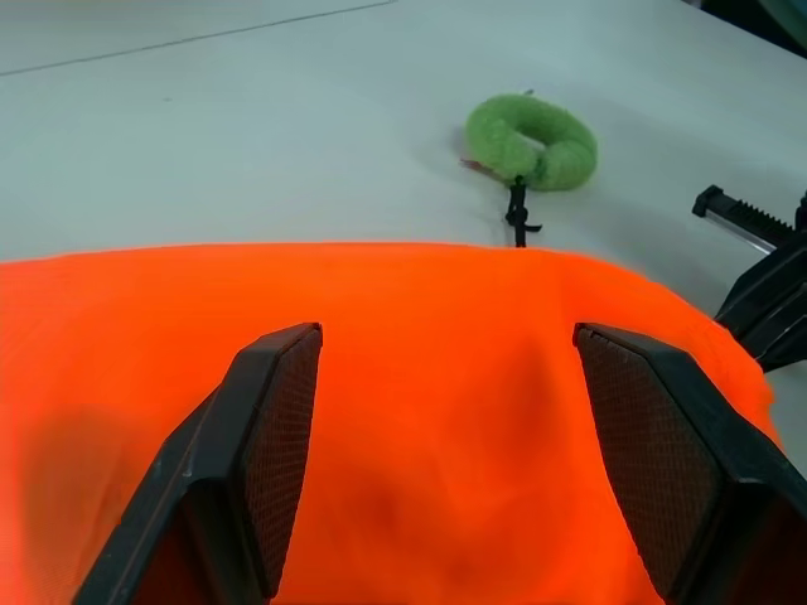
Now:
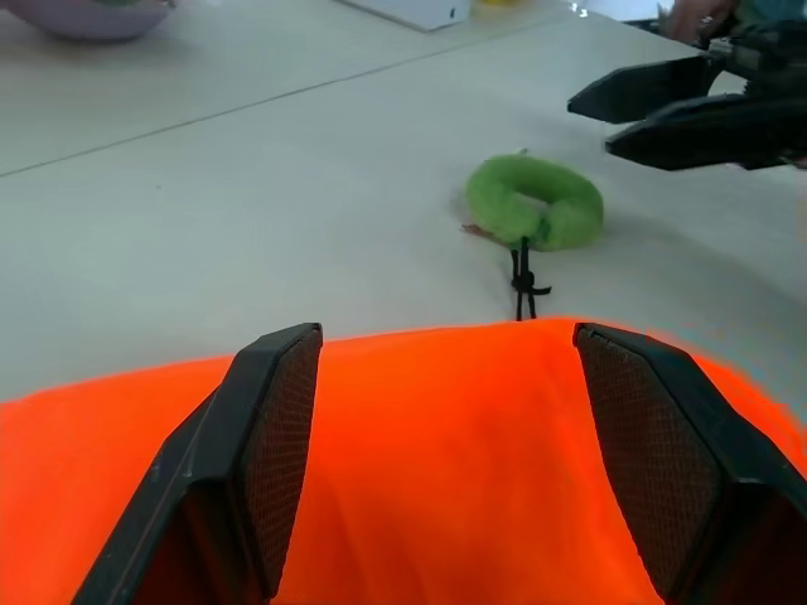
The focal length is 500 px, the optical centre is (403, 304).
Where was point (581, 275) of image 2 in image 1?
[571, 215]
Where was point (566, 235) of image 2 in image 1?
[560, 176]
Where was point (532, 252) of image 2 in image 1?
[528, 191]
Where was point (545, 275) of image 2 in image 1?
[537, 212]
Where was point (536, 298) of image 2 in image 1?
[527, 231]
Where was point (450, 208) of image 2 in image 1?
[450, 142]
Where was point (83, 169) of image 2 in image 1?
[90, 76]
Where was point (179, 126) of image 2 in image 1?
[185, 41]
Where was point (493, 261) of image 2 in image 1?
[489, 196]
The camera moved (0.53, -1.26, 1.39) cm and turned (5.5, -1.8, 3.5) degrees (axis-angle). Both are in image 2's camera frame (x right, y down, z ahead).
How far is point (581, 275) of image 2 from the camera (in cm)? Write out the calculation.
Same point in image 1: (571, 215)
Lens distortion: small
Without the rotation = (571, 215) rotated by (-5.5, 1.8, -3.5) degrees = (582, 253)
Disparity in y = 253 - 275 = -22 px
Pixels from centre = 253 - 304 = -51 px
Depth = (focal length * move down - pixels from centre * move ahead) / disparity = (500 * (-1.26) - (-51) * 1.39) / (-22) = (-630 - (-70.89)) / (-22) = -559.11 / (-22) = 25.4 cm
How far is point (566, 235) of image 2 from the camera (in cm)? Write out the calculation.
Same point in image 1: (560, 176)
Lens distortion: small
Without the rotation = (560, 176) rotated by (-5.5, 1.8, -3.5) degrees = (567, 215)
Disparity in y = 215 - 235 = -20 px
Pixels from centre = 215 - 304 = -89 px
Depth = (focal length * move down - pixels from centre * move ahead) / disparity = (500 * (-1.26) - (-89) * 1.39) / (-20) = (-630 - (-123.71)) / (-20) = -506.29 / (-20) = 25.3 cm
